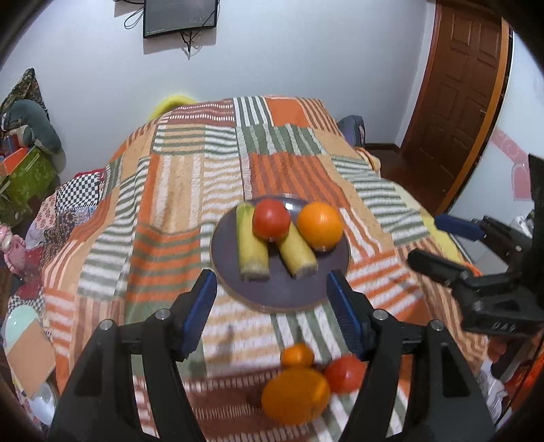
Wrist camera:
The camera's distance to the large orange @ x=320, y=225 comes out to 26 cm.
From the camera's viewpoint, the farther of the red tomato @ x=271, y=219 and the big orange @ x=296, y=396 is the red tomato.
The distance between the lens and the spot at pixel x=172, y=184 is 36 cm.
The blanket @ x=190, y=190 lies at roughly 37 cm from the camera.
